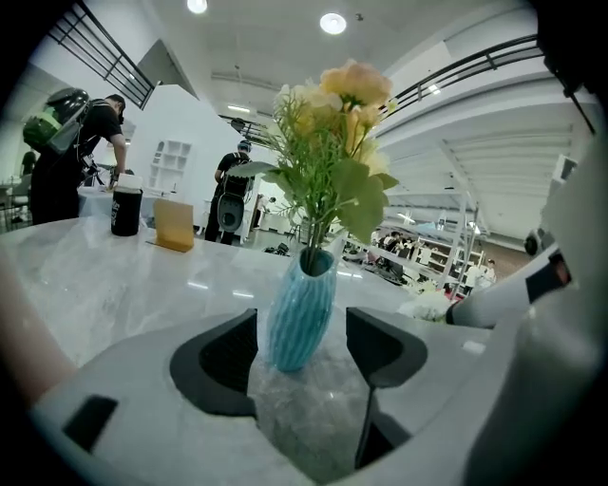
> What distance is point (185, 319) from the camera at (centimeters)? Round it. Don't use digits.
Thirteen centimetres
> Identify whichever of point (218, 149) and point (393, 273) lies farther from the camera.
Point (218, 149)
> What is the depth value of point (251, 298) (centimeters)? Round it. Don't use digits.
Twenty-two centimetres
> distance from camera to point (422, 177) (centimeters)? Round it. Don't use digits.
Two hundred sixty-eight centimetres
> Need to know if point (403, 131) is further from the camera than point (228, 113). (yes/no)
No
